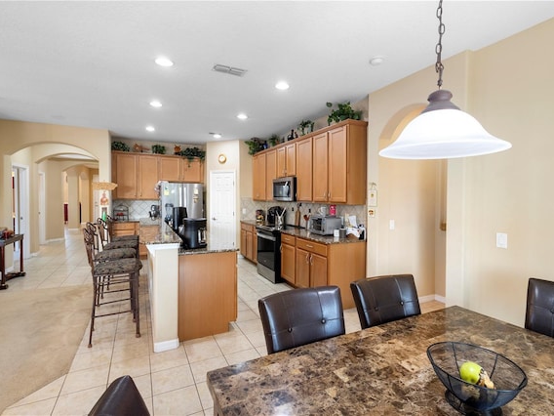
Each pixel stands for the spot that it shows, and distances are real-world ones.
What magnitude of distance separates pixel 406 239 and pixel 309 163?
5.84 feet

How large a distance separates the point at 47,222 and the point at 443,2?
10.9 meters

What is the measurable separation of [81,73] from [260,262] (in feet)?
12.1

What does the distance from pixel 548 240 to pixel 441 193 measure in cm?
188

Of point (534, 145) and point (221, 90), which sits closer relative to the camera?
point (534, 145)

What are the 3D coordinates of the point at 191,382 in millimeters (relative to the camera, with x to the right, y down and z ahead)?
(-662, 1352, 2269)

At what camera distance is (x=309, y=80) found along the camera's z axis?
3.28 meters

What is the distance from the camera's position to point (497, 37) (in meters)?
2.39

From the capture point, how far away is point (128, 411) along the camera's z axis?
2.49 ft

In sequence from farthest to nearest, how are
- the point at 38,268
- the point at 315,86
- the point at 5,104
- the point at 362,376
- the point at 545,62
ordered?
the point at 38,268
the point at 5,104
the point at 315,86
the point at 545,62
the point at 362,376

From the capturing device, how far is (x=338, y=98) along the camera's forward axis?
151 inches

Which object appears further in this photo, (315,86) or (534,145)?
(315,86)

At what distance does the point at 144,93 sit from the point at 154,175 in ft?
10.6

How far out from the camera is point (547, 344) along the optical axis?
53.9 inches

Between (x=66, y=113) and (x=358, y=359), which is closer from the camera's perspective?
(x=358, y=359)

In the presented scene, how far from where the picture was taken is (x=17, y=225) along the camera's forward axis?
255 inches

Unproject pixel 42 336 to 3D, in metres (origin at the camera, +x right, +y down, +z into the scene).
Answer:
(-2.40, 1.31, 3.01)

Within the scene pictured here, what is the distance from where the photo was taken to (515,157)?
7.80 feet

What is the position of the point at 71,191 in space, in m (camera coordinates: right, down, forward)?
(-8.25, -0.65, 11.78)

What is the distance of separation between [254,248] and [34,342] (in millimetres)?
3561

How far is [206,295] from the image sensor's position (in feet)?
9.91

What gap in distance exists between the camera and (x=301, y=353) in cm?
128

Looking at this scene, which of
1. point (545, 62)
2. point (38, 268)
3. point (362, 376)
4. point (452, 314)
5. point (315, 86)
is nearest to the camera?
point (362, 376)
